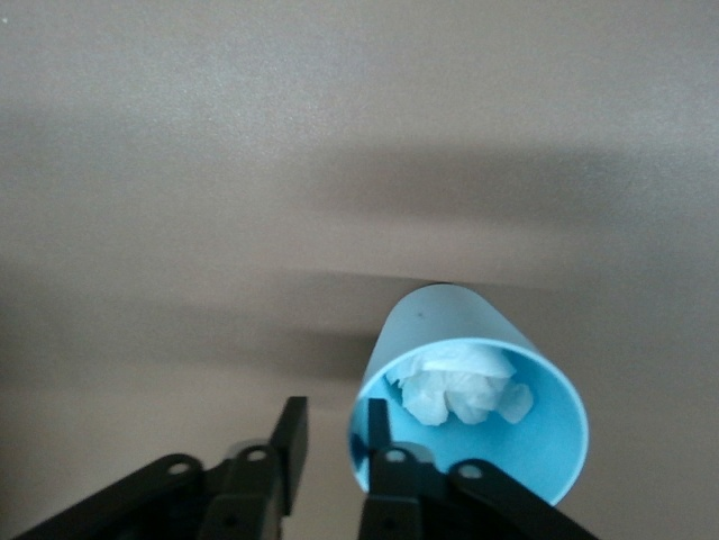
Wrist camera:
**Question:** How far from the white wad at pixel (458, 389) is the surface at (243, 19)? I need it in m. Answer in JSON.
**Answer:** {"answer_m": 0.180}

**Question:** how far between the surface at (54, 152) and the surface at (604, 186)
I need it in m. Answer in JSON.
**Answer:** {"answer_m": 0.252}

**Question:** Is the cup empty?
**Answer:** No, something is inside

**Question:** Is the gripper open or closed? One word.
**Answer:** Open

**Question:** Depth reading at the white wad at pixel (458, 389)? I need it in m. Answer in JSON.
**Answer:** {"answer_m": 0.185}

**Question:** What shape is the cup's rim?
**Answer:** Round

